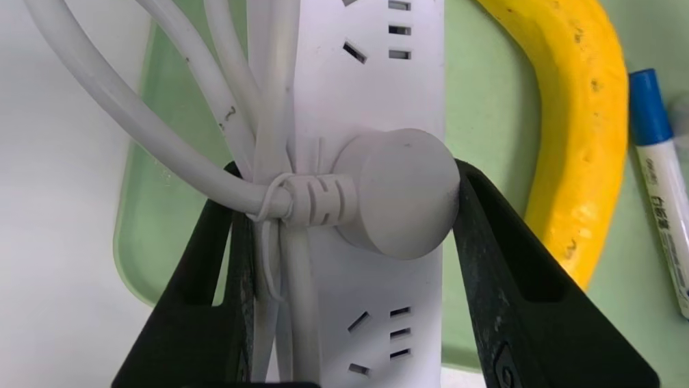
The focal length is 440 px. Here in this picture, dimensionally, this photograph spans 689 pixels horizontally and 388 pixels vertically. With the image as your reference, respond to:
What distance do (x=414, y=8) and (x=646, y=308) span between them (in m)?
0.224

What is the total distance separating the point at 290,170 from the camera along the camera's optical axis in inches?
5.10

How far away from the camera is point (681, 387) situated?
0.874 ft

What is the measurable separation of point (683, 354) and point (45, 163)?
0.373m

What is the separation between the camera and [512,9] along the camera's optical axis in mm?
214

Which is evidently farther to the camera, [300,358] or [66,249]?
[66,249]

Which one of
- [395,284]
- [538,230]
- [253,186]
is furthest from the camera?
[538,230]

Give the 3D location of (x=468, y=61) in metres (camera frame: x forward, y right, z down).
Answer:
(0.237, 0.065, -0.071)

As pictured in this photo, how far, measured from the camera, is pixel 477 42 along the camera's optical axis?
0.777ft

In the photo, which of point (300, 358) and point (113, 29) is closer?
point (300, 358)

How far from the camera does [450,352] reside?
0.252 m

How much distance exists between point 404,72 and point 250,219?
70 mm

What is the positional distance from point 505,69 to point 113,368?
0.273 meters

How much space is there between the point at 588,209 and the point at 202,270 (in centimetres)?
18.2

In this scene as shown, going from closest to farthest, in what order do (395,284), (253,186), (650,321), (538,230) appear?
(253,186)
(395,284)
(538,230)
(650,321)

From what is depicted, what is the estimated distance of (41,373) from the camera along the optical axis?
0.239 m

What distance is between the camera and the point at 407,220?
0.135 meters

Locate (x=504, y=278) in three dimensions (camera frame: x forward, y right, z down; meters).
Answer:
(0.111, 0.039, 0.021)

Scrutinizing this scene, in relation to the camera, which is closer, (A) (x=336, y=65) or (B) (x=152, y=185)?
(A) (x=336, y=65)

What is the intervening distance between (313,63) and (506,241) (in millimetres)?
76

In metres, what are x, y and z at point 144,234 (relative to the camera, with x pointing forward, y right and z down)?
(0.233, -0.109, 0.022)

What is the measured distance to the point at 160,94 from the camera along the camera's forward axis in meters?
0.227

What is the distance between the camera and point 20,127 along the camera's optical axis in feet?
0.739
